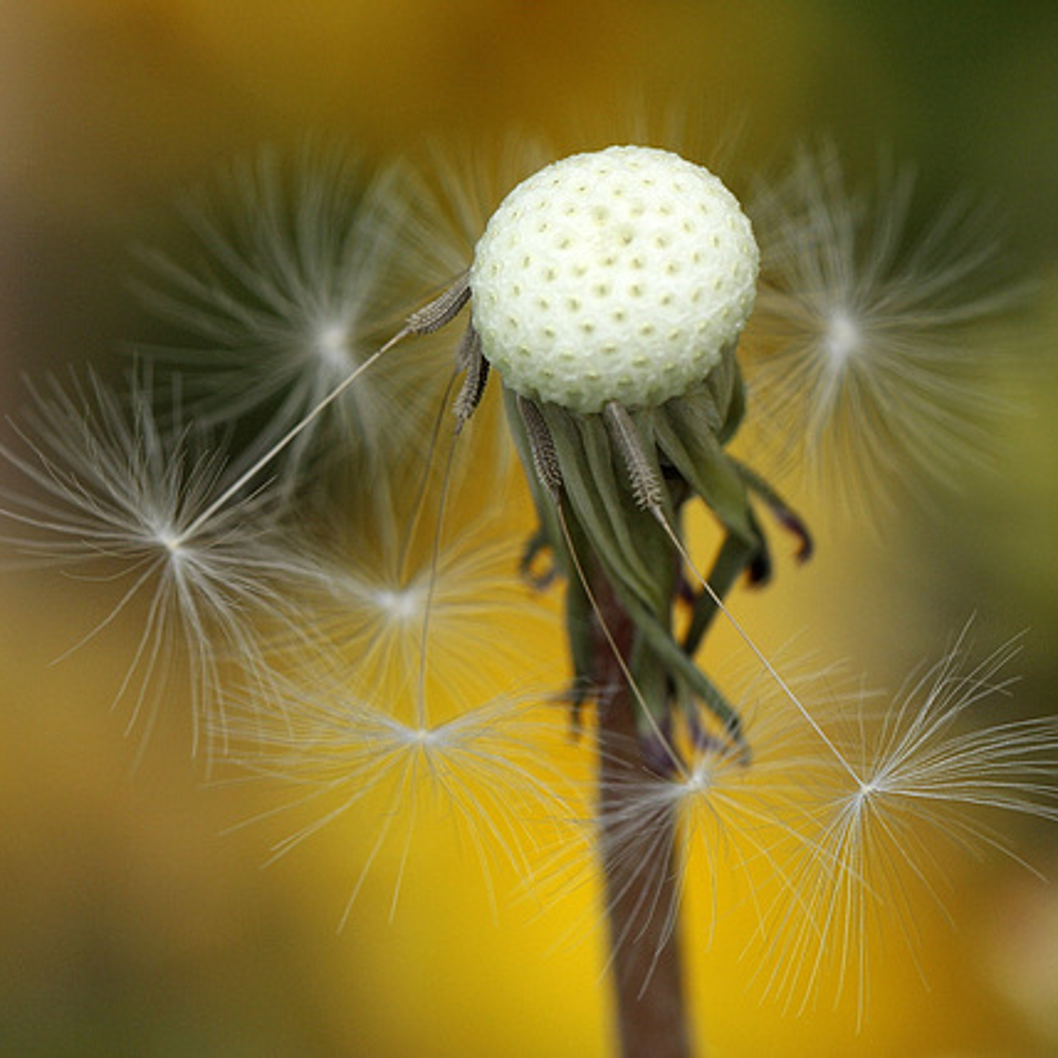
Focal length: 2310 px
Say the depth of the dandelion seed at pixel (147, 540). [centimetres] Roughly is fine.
From the lens, the dandelion seed at pixel (147, 540) is about 6cm away.
